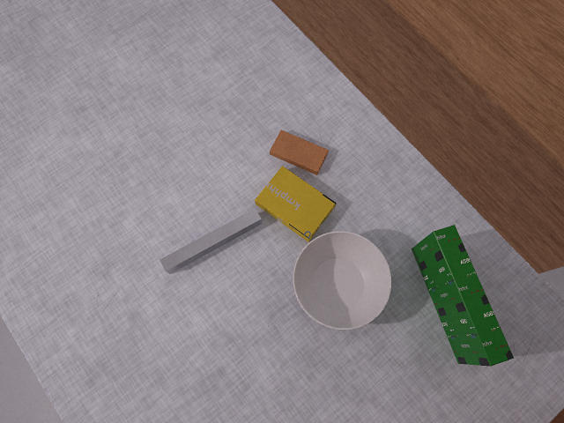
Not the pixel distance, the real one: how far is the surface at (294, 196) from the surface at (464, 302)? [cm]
23.6 cm.
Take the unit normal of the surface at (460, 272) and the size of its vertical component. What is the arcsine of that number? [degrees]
90°.
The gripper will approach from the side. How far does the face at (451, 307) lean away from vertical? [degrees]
0°.
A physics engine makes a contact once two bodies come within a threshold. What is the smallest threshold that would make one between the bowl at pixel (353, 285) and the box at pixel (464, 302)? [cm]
4.8 cm.
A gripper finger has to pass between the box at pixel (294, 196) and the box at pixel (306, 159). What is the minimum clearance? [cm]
1.4 cm.
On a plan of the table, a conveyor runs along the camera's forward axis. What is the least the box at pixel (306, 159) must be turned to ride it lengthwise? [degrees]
63°.
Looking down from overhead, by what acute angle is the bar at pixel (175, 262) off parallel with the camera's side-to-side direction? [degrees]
30°.
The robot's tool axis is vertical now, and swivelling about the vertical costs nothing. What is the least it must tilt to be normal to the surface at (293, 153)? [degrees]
0°.
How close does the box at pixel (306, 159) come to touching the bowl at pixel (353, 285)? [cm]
9.6 cm.
